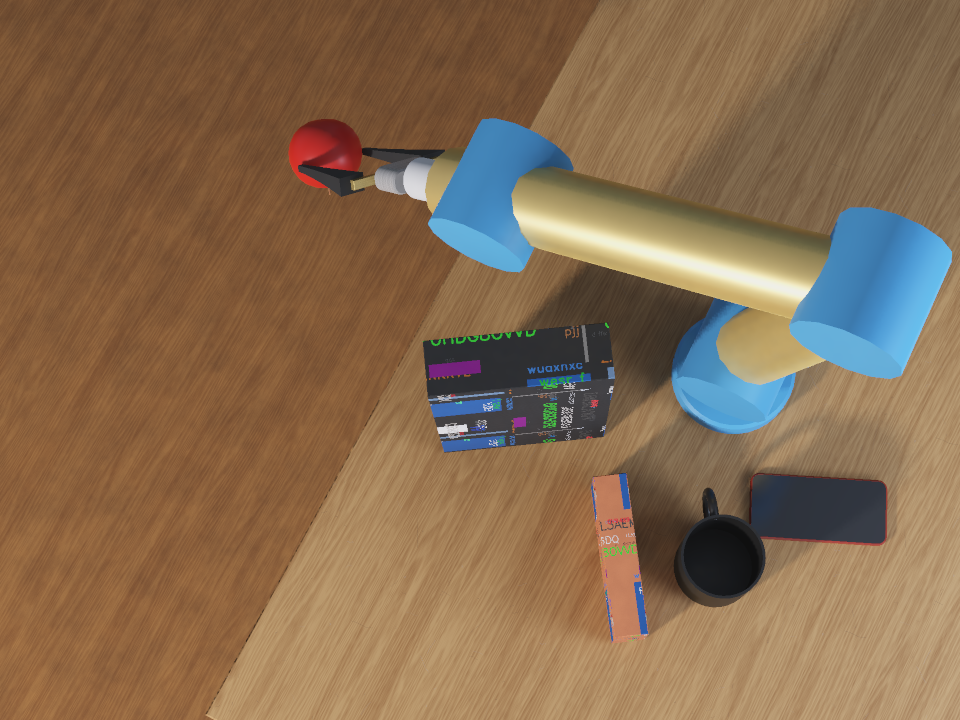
Input: What depth does the camera see the phone located at <818, 509> at? I need it in m. No need to be exact. Answer in a sentence.
Output: It's about 1.9m away.
Input: how far away is the box located at <520, 386> from the camera in this shot
I need it in m. No need to be exact. Tell me briefly.
Output: About 1.6m.
Input: Which is nearer to the camera, would you say: the surface at <899, 227> or the surface at <399, 637>? Answer in a sentence.
Output: The surface at <899, 227> is closer to the camera.
